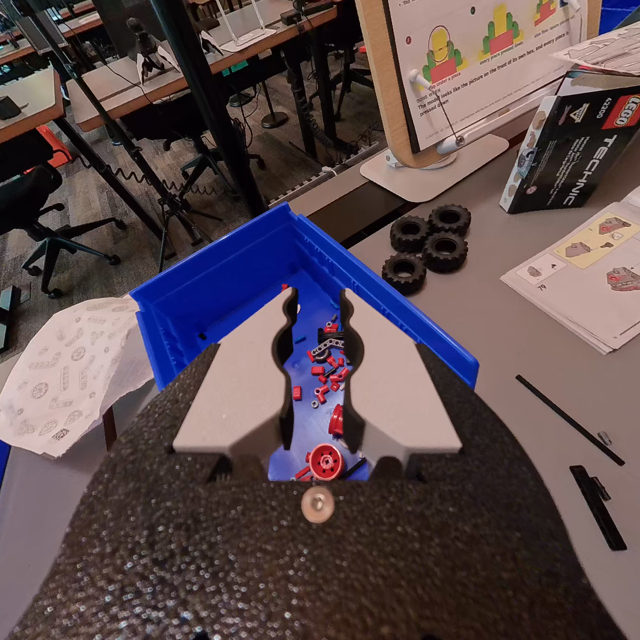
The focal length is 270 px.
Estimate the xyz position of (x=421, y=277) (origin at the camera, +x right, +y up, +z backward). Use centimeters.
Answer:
(12.7, 5.4, -33.6)

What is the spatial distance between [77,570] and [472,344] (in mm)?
334

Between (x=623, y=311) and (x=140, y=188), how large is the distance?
2779 millimetres

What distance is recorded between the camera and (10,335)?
1.56m

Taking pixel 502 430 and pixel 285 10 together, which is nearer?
pixel 502 430

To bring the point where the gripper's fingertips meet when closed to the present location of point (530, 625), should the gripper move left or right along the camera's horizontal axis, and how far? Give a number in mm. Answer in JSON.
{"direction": "right", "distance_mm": 30}

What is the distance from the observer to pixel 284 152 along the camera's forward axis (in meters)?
2.06

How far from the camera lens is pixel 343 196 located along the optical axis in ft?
1.59

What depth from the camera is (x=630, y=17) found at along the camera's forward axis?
34.1 cm

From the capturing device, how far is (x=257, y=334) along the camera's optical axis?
10.0cm

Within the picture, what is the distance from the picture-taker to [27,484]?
0.31 metres

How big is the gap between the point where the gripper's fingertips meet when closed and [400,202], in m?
0.37

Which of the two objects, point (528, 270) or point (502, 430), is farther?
point (528, 270)

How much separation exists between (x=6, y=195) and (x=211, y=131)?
1609 mm

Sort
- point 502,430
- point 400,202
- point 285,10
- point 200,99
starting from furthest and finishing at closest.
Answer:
point 285,10 > point 200,99 > point 400,202 > point 502,430

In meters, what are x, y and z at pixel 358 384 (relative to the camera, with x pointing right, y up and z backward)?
(0.011, -0.019, -0.080)

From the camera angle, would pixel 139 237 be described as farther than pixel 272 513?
Yes

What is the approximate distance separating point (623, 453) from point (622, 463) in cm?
1.1

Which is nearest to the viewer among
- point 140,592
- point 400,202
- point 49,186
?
point 140,592

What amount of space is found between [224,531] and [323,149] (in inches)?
90.89

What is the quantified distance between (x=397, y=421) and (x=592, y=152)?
446 mm

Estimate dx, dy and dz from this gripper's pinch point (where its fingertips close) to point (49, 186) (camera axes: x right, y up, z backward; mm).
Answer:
(-1483, 718, -1321)

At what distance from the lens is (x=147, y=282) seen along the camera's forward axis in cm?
30.2

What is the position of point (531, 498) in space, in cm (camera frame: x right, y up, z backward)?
(4.3, -3.6, -5.4)

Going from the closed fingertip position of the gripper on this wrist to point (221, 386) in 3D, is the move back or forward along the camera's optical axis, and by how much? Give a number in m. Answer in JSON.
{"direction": "back", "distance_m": 0.073}

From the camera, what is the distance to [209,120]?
1.772ft

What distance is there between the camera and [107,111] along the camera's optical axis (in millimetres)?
1027
